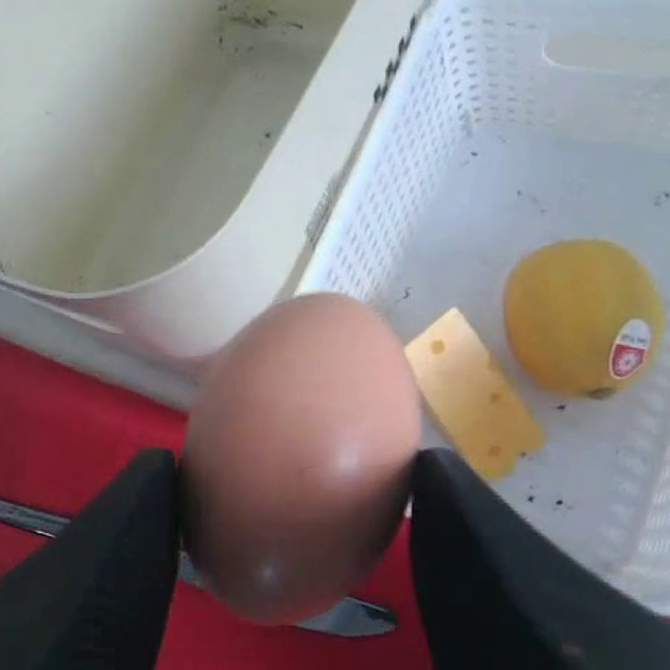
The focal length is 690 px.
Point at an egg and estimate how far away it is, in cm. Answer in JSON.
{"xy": [304, 419], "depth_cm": 10.6}
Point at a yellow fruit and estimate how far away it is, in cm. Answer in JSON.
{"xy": [584, 306], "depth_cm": 25.5}
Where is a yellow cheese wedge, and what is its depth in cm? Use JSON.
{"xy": [472, 401], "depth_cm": 28.3}
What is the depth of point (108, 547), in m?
0.084
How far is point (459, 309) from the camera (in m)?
0.324
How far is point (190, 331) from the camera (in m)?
0.250
